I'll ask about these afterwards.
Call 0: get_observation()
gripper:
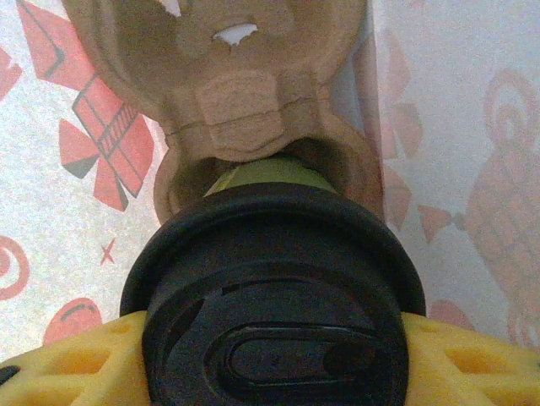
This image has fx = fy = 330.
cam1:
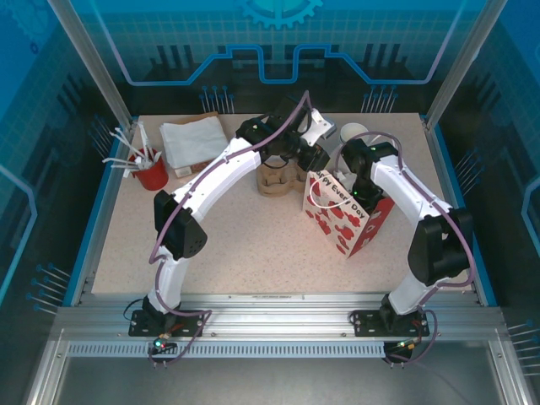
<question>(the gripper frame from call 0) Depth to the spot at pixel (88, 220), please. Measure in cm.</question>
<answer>20.3</answer>
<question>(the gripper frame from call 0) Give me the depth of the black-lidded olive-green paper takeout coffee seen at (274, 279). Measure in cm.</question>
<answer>6.8</answer>
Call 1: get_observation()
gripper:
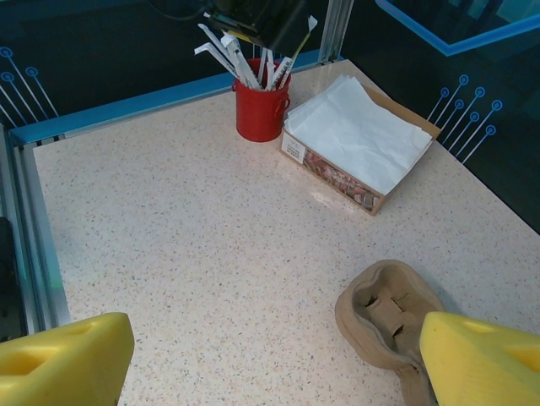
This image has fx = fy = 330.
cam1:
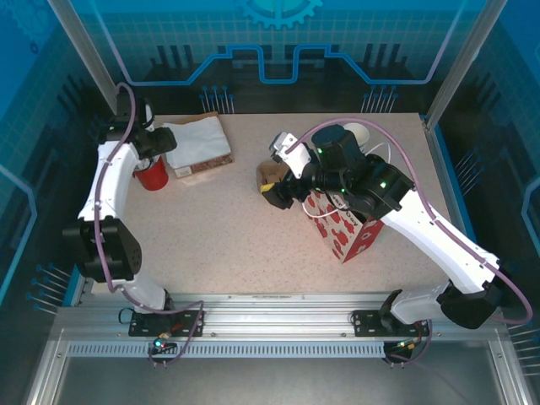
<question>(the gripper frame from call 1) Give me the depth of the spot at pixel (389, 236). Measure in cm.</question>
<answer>53.1</answer>
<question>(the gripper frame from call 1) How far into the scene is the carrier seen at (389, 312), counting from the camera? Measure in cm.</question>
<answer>40.6</answer>
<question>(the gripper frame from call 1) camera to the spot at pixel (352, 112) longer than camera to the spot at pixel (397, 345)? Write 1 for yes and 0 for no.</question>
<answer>1</answer>
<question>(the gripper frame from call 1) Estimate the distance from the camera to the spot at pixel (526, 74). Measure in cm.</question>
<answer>49.1</answer>
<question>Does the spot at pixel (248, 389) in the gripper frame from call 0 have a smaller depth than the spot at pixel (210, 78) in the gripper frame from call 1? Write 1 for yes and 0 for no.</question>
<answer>1</answer>
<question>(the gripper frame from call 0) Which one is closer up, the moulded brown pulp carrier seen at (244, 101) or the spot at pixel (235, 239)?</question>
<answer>spot at pixel (235, 239)</answer>
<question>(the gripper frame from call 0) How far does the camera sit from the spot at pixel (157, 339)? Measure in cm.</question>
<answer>7.3</answer>
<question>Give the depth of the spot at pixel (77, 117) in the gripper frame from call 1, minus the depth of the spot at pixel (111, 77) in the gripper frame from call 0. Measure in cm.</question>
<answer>49.6</answer>
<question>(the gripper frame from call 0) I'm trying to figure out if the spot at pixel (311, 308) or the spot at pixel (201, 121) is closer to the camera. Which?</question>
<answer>spot at pixel (311, 308)</answer>
